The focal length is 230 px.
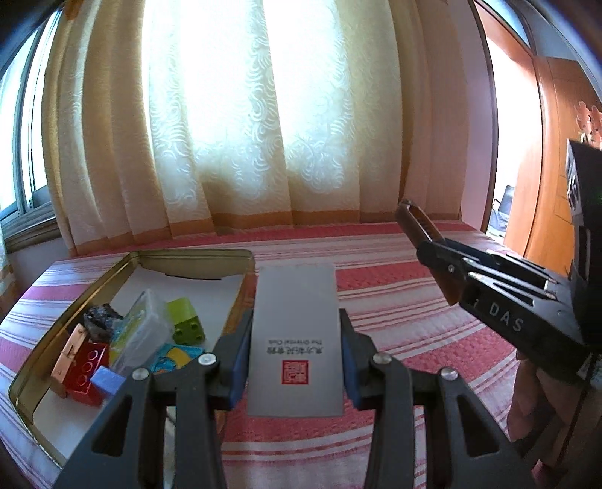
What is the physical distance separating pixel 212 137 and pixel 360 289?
1.249ft

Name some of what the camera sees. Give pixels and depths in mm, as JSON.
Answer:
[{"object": "open gold tin", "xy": [196, 256], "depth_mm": 283}, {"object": "grey card box", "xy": [297, 339], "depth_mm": 95}, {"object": "striped bedspread", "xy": [395, 286], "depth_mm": 288}]

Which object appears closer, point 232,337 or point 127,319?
point 232,337

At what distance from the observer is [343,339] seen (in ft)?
0.304

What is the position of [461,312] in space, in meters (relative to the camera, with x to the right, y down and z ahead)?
(0.213, 0.070, 0.230)

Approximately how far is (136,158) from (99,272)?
225mm

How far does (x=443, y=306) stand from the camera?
244 mm

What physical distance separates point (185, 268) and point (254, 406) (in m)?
0.256

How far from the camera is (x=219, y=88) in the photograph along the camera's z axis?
32.2 centimetres

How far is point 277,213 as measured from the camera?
1.491ft

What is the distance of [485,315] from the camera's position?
7.7cm

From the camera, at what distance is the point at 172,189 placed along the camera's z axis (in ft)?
1.227

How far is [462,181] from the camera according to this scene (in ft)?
1.625

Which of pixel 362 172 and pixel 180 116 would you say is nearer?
pixel 180 116

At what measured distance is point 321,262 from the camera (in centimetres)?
35.2

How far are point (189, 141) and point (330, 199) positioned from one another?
0.993ft

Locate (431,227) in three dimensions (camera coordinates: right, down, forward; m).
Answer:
(0.116, -0.025, 0.168)

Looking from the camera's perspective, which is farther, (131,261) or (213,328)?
(131,261)
